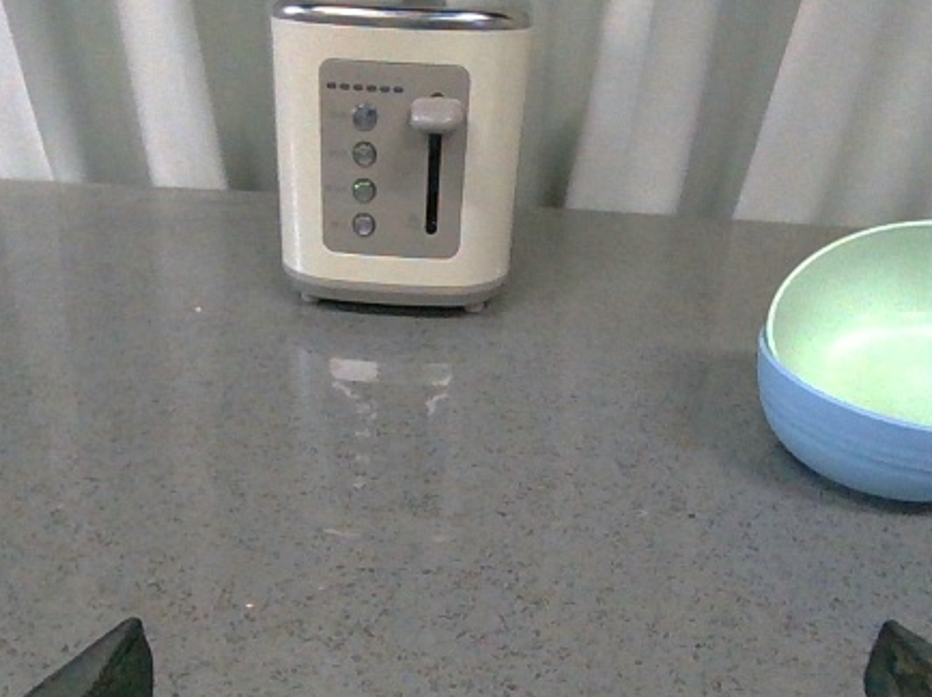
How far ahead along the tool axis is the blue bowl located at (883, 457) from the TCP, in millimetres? 233 millimetres
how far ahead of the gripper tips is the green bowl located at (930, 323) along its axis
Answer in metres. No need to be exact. 0.33 metres
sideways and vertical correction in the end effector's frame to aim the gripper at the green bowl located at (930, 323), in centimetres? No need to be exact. right 25 centimetres, then down 8 centimetres
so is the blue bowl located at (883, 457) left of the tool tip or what no
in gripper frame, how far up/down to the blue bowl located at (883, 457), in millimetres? down 103 millimetres
